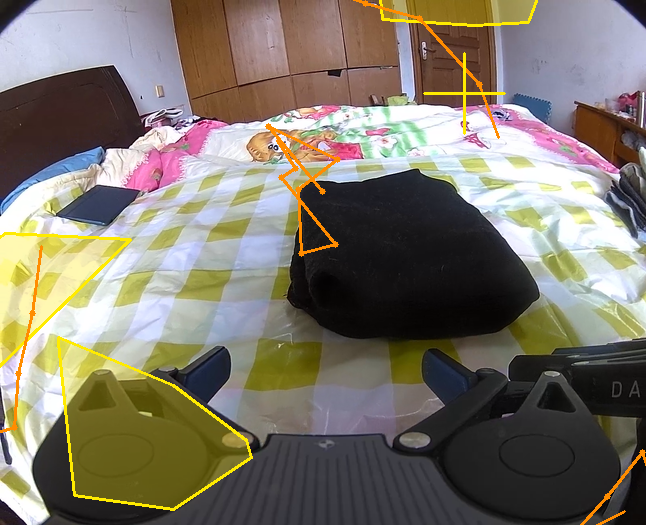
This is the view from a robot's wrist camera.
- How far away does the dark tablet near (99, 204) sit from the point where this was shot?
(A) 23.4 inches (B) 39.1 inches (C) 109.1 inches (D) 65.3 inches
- (A)
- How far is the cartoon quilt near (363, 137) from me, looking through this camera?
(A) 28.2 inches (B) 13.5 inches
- (A)
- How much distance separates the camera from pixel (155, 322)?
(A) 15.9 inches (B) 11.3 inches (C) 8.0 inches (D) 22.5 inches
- (B)
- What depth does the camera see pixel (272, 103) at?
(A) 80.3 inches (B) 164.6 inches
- (A)
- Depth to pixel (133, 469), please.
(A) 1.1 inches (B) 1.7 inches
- (B)
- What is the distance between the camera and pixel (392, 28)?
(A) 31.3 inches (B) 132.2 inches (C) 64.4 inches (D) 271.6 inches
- (C)
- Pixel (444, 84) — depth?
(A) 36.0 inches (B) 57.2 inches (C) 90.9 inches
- (C)
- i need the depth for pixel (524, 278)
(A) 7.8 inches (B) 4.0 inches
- (A)
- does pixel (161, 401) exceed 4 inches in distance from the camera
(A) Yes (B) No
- (B)
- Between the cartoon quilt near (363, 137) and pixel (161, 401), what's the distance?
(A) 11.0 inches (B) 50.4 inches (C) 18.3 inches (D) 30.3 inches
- (D)
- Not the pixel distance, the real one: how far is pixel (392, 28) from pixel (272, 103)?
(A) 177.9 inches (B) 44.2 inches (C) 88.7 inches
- (B)
